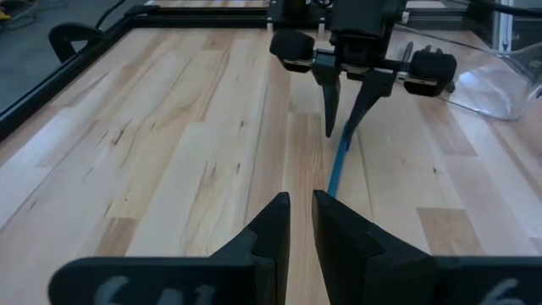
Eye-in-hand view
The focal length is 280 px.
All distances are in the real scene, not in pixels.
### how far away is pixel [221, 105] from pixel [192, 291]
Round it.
37 centimeters

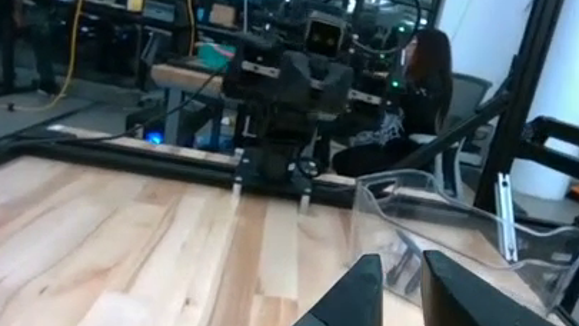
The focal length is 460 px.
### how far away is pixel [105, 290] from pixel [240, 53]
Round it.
30 centimeters

